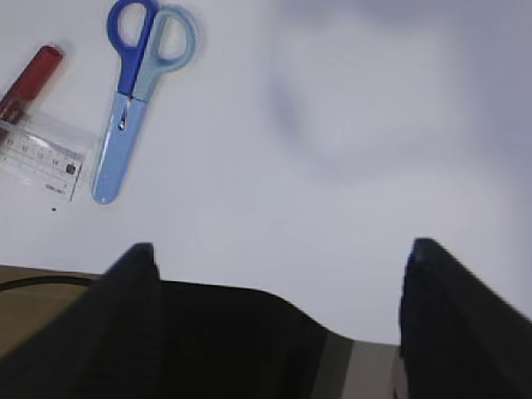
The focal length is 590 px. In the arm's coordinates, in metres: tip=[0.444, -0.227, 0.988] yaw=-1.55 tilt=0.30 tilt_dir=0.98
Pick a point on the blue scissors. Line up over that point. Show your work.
Blue scissors: pixel (131, 97)
Where the gripper would land: (363, 90)
Gap right in the image ≈ -0.126 m
Gap up in the image ≈ -0.008 m
Image right, in the arm's axes = (cos(yaw), sin(yaw)) = (cos(-1.55), sin(-1.55)) = (0.021, -1.000)
Image up, in the arm's axes = (-sin(yaw), cos(yaw)) = (1.000, 0.021)
Move = gap right · image right + gap up · image up = -0.126 · (0.021, -1.000) + (-0.008) · (1.000, 0.021) = (-0.011, 0.126) m
New position = tip + move = (0.444, -0.227) + (-0.011, 0.126) = (0.433, -0.101) m
Length of the move = √((-0.011)² + 0.126²) = 0.126 m
Lined up already (within 0.02 m)? 0.126 ≥ 0.02, so no
